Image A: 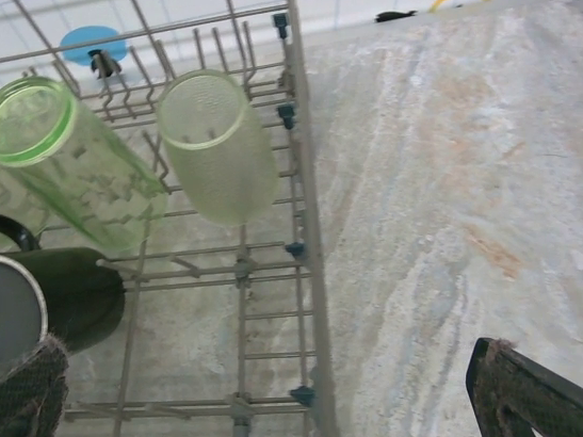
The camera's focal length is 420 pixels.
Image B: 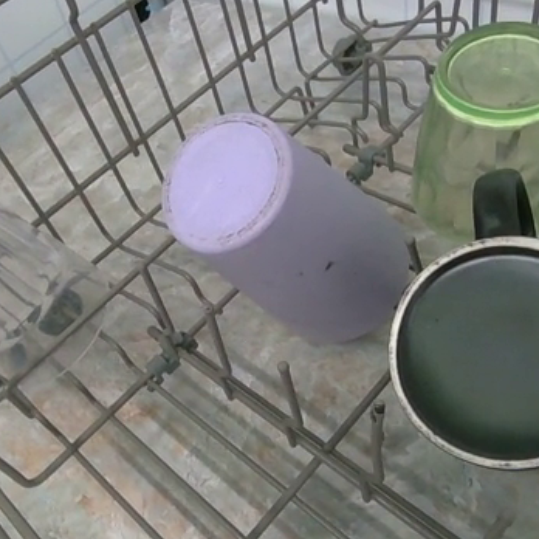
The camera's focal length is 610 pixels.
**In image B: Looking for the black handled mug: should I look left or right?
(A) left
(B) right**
B

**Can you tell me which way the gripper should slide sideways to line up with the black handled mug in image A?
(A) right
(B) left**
B

